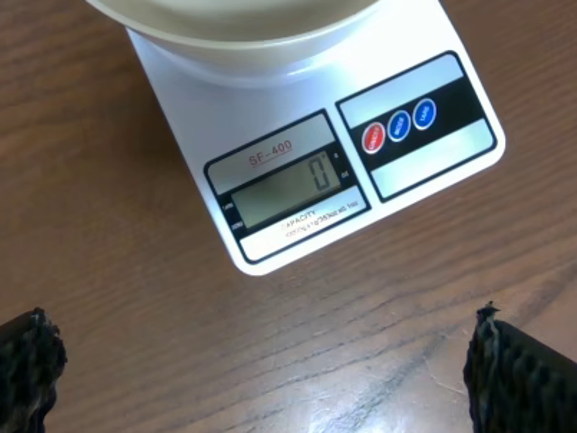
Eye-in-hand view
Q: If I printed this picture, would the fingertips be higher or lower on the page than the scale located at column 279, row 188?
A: lower
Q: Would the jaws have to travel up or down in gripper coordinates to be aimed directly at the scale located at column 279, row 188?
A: down
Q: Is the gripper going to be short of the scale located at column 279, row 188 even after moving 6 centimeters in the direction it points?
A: yes
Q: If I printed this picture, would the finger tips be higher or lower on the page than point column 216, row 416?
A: higher
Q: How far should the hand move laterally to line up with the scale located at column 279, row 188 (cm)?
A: 0.6 centimeters right
